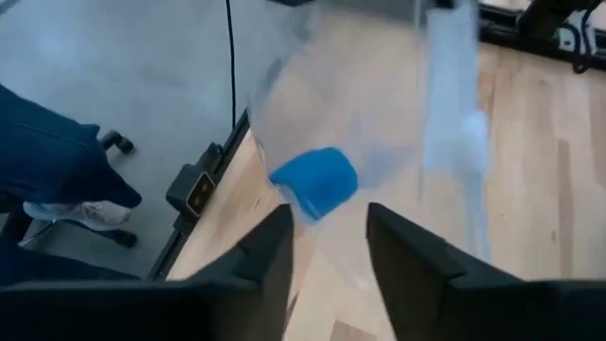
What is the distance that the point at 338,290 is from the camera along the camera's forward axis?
0.333 m

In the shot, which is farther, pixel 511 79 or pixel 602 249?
pixel 511 79

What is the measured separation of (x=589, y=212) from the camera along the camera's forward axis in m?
0.374

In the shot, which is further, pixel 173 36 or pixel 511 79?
pixel 173 36

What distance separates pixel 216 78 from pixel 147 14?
0.665 meters

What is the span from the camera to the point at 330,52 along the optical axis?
19.89 inches

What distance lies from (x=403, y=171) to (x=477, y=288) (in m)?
0.364

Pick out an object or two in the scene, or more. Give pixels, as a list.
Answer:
- small bright blue roll [317, 180]
- clear plastic bag [380, 113]

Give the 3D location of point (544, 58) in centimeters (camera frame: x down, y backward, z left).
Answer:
(-18.0, -49.7, -39.8)

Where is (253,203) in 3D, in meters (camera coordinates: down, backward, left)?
(0.043, -0.380, 0.059)

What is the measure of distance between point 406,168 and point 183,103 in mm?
1226

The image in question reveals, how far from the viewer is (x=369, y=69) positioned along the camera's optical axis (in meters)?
0.487

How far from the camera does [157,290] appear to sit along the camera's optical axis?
0.114 feet

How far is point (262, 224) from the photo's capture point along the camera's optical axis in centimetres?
8.6

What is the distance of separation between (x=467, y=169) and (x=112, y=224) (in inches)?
38.17

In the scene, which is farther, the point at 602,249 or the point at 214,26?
the point at 214,26

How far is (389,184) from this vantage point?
1.289ft

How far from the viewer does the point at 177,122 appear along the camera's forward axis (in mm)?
1339
